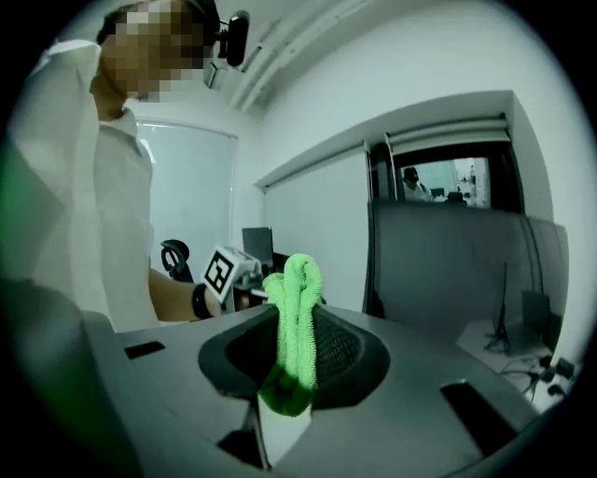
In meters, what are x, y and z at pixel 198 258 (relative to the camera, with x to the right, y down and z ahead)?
(-1.032, 0.237, 1.267)

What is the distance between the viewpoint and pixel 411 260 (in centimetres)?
10.0

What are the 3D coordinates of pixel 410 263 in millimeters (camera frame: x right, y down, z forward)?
(96, 24, 100)

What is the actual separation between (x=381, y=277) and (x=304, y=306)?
6.8 cm

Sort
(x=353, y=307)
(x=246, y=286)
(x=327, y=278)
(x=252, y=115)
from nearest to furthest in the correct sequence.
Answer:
(x=246, y=286)
(x=353, y=307)
(x=327, y=278)
(x=252, y=115)

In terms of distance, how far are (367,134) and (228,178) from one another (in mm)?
1432

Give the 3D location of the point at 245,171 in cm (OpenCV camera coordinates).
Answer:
(-63.2, -76.8, 155.4)

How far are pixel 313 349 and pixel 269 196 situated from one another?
1677 mm

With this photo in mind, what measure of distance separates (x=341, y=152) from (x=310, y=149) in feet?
0.734

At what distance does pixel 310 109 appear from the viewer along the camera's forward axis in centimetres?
89.2

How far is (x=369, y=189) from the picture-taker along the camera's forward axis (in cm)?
76.1

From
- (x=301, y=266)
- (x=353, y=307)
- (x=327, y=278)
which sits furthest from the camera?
(x=327, y=278)

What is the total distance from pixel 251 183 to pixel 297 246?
0.983 meters

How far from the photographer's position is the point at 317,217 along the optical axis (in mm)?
1059

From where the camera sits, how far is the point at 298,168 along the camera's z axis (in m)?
1.198

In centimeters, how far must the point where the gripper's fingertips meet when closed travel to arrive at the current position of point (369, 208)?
10.6

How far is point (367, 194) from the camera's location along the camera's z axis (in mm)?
763

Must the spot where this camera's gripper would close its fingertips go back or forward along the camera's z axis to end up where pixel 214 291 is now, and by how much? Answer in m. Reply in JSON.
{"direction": "forward", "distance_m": 0.075}

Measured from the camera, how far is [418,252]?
100 millimetres

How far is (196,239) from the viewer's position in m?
1.257

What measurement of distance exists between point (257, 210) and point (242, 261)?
157.0cm

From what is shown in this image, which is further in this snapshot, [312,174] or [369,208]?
[312,174]

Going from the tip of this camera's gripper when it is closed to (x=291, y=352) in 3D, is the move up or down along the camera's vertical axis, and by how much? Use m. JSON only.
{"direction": "down", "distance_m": 0.031}

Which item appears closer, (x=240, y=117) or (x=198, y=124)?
(x=198, y=124)

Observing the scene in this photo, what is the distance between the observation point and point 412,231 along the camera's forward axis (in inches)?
4.08

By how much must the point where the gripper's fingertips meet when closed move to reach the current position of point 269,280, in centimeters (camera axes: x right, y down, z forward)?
(-1.6, -1.7, 0.2)

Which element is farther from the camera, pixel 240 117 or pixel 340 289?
pixel 240 117
